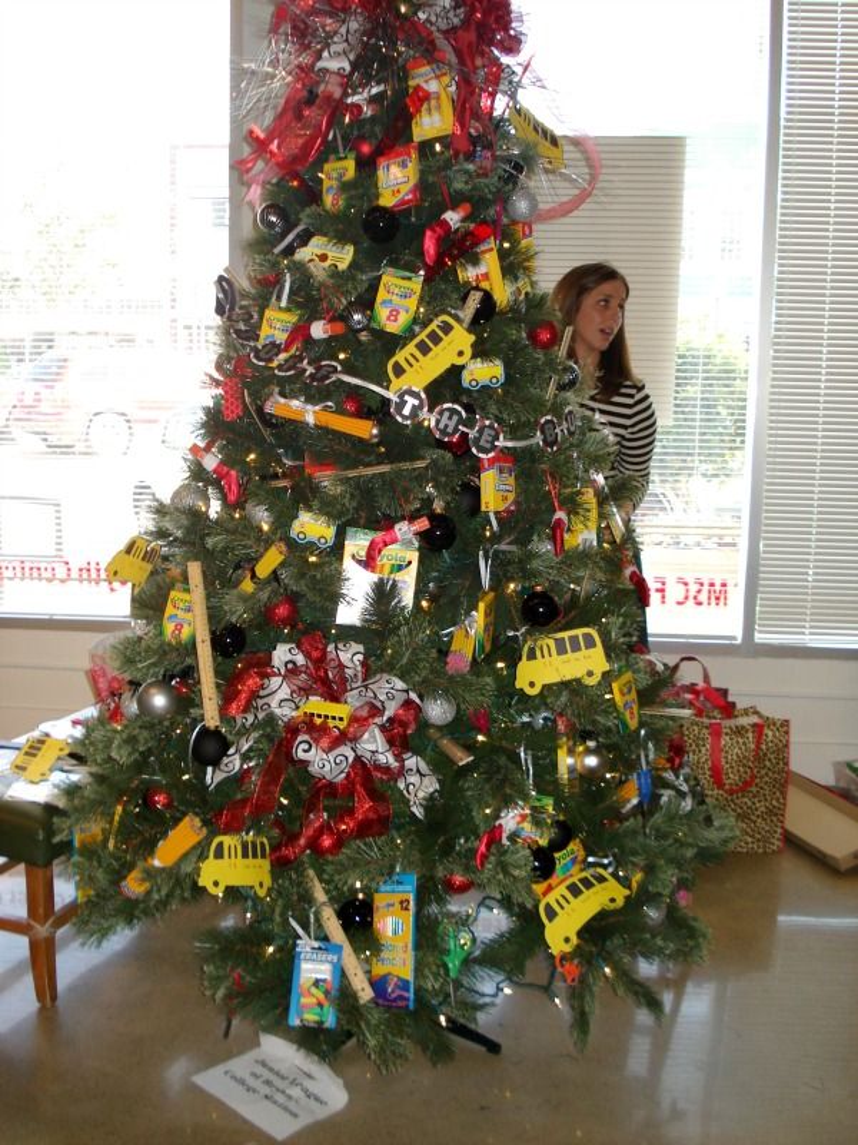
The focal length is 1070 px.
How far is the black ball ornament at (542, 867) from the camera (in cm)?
179.3
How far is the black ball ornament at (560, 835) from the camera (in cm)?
180.4
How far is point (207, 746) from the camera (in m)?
1.760
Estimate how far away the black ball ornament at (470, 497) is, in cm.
183.6
